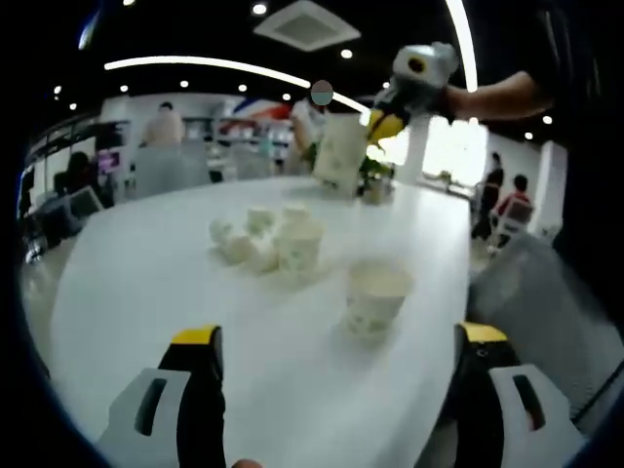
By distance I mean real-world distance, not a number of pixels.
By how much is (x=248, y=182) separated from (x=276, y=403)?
113.9cm

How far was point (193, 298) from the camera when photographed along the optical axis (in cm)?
24.1

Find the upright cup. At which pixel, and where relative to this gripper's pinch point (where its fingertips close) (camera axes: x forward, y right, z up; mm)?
(376, 297), offset (57, 44, -2)

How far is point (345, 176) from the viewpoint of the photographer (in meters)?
0.252

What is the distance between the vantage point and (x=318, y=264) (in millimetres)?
376

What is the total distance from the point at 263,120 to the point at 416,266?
561.7cm

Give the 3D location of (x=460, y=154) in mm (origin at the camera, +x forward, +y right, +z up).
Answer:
(3985, 3101, 2043)

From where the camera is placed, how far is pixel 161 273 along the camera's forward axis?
27.0 cm

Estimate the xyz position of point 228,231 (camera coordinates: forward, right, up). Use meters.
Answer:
(0.337, -0.182, 0.014)

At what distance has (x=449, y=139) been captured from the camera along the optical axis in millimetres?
4049

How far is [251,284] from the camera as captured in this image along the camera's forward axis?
0.979 ft

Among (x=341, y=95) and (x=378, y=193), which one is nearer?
(x=378, y=193)

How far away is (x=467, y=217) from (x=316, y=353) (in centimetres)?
108.0

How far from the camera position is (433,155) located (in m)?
4.387

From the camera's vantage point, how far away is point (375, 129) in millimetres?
236

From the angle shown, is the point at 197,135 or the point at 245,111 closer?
the point at 197,135

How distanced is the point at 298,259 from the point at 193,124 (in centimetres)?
516.3

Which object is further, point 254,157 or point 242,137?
point 242,137
